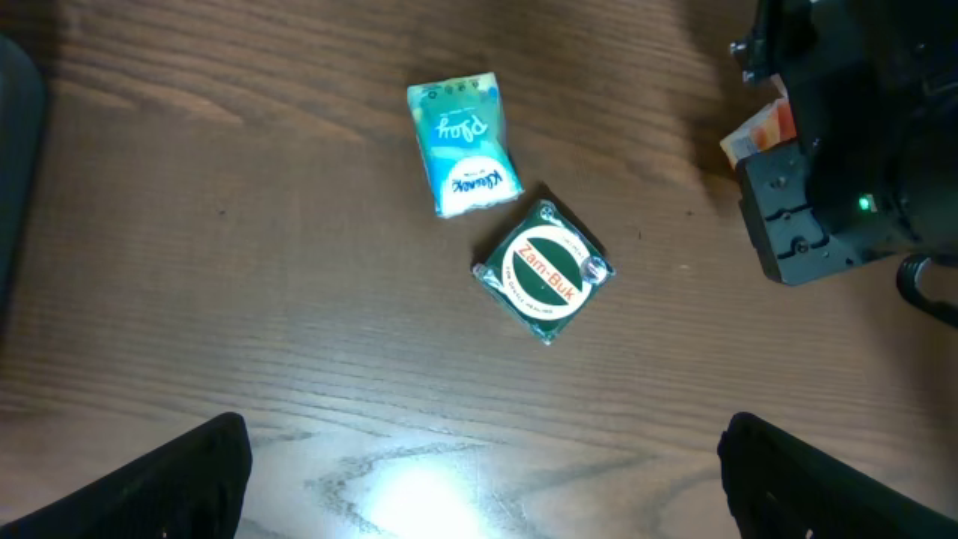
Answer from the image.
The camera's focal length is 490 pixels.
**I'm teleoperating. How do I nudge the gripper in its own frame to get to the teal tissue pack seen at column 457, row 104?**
left 1.5 cm; up 3.6 cm; forward 21.7 cm

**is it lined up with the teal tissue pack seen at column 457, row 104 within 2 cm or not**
nope

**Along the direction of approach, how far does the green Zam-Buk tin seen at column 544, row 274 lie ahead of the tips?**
about 18.9 cm

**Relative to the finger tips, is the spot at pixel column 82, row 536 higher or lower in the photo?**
lower

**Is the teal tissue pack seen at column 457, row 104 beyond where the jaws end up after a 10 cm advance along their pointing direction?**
yep

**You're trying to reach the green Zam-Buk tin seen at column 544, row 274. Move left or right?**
right

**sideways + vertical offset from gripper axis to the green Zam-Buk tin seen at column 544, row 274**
right 3.6 cm; down 5.8 cm

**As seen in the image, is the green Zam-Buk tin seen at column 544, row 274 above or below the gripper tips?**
above

